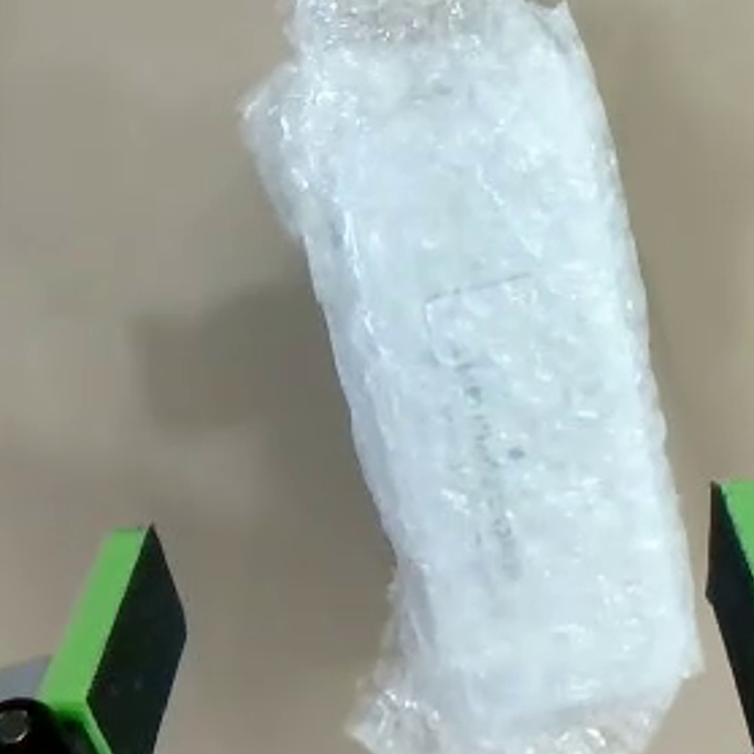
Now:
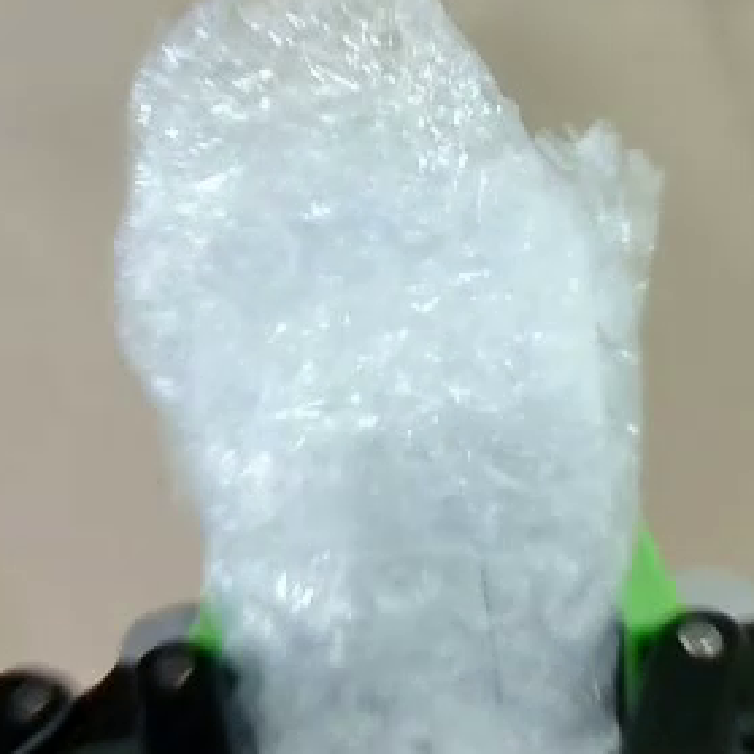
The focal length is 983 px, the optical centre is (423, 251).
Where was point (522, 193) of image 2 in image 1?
moved
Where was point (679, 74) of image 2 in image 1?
hidden
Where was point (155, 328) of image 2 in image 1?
moved
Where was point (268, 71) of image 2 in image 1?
moved
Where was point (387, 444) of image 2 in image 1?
moved
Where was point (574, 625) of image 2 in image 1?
moved
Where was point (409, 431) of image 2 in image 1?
moved
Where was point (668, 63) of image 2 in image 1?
hidden
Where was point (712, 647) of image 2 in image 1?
on the gripper
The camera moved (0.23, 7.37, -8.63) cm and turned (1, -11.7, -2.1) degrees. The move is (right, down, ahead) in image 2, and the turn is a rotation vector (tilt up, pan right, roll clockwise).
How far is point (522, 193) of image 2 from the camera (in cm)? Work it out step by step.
In image 1: it moved, so can't triangulate
Depth by eye ≈ 10.9 cm
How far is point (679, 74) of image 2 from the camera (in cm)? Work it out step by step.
In image 1: hidden, so can't triangulate
Depth by eye ≈ 33.0 cm
